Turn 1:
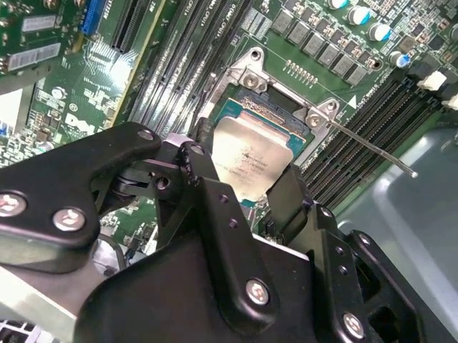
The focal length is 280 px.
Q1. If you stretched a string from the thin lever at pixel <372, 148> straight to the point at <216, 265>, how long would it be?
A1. 15 cm

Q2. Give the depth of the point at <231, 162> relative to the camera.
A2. 15 cm

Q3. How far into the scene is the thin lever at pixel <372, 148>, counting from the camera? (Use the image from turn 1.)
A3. 18 cm

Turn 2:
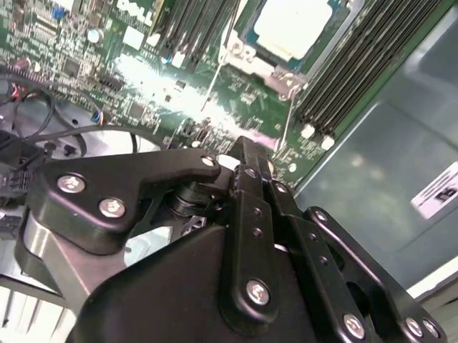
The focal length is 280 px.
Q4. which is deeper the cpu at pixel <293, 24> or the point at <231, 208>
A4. The cpu at pixel <293, 24>

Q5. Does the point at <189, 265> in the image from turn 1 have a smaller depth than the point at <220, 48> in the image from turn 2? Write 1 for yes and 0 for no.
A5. 1

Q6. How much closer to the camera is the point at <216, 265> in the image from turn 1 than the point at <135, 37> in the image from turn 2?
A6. 15 cm

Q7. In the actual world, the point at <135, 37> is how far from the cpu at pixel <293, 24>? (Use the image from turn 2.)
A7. 12 cm

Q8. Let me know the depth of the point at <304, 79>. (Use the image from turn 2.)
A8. 22 cm

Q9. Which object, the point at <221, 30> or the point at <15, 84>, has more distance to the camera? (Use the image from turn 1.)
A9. The point at <221, 30>

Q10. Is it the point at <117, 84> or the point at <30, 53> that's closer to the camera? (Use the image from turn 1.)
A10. The point at <30, 53>

